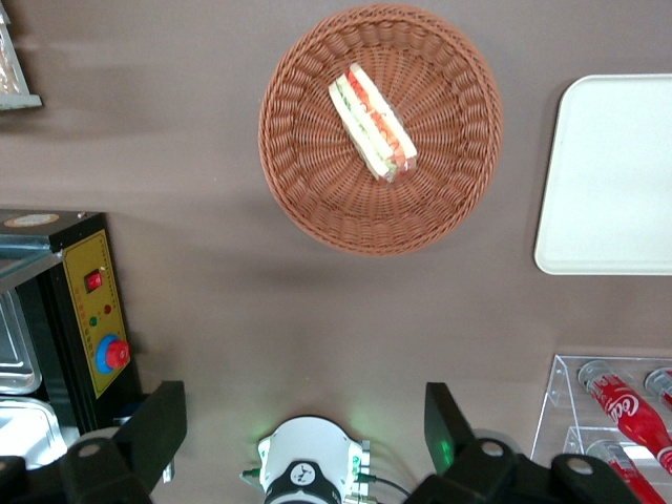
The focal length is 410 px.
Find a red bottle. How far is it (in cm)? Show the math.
Location: (630, 412)
Opposite edges: (619, 429), (646, 401)
Size in pixels = √((646 - 619)² + (429 - 401)²) = 39 px
Physical size ≈ 5.4 cm
Depth = focal length × physical size / size in pixels = 410 × 5.4 / 39 = 56.8 cm
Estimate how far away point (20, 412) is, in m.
0.58
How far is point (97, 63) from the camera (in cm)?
52.7
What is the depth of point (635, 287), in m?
0.60
